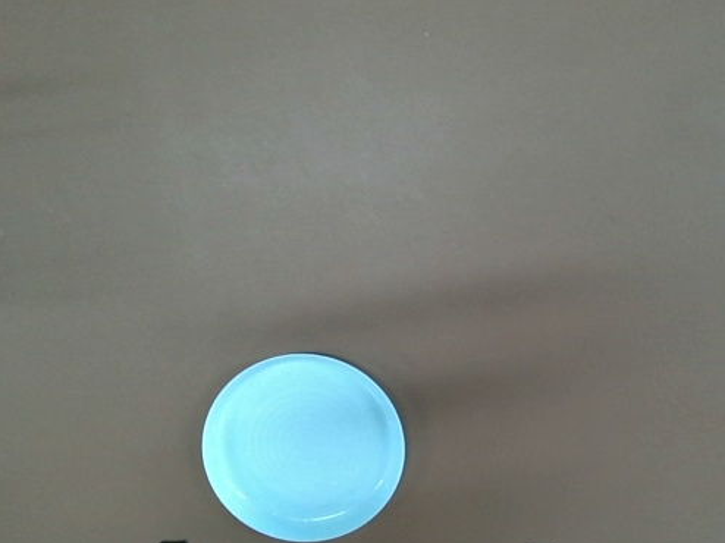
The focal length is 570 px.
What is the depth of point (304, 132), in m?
0.477
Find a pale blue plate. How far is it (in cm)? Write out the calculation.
Location: (303, 446)
Edges: (203, 447), (404, 447)
Span in the image = 404 − 203 = 201 px
Real span ≈ 18.5 cm
Distance = focal length × real span ÷ span in the image = 570 × 18.5 ÷ 201 = 52.5 cm
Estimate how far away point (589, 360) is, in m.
0.534
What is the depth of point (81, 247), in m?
0.487
